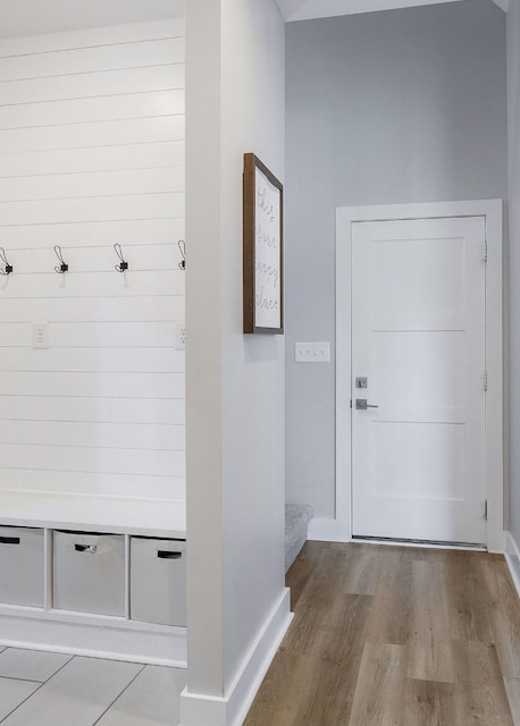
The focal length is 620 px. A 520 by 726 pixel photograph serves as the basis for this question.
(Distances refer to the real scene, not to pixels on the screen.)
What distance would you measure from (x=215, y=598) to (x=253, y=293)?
96cm

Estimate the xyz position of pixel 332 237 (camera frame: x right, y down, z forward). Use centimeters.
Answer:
(44, -76, 372)

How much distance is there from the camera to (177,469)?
9.29ft

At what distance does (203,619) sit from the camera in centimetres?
186

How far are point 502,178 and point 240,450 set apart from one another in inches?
95.2

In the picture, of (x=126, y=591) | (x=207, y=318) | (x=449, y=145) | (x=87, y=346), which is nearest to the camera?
(x=207, y=318)

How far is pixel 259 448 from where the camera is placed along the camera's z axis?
225 cm

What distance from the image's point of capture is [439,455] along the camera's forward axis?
357 centimetres

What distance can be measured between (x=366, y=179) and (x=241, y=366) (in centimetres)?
209

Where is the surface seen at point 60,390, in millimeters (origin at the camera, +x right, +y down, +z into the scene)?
(-939, 132, 3000)

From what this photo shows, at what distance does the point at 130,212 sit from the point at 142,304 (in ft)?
1.39

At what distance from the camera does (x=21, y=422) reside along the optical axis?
306cm

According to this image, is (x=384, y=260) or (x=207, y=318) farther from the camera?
(x=384, y=260)

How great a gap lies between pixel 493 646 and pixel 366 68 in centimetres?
316

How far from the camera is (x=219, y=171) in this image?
6.02ft

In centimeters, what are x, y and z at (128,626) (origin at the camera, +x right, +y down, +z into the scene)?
(-49, 100, 237)

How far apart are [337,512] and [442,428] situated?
81 cm

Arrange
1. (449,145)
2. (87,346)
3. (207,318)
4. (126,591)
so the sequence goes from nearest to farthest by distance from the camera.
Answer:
(207,318) → (126,591) → (87,346) → (449,145)

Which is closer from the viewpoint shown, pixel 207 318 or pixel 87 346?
pixel 207 318

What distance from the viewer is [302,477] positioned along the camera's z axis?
379cm

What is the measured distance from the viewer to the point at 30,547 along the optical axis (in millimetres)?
2503

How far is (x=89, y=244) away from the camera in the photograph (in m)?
2.93

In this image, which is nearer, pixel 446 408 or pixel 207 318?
pixel 207 318
